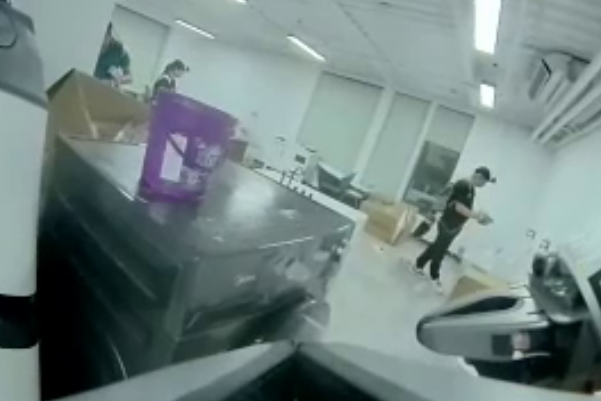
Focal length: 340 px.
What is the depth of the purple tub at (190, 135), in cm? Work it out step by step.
Real span ≈ 14.0 cm
Edges: (149, 138), (220, 162)
Span in pixels = sqrt((220 - 149)^2 + (162 - 138)^2) = 75 px
Distance from the camera = focal length * real span / span in pixels = 340 * 14.0 / 75 = 63.5 cm
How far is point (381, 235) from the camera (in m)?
4.535
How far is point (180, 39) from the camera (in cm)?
540.8
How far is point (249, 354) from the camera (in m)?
0.095
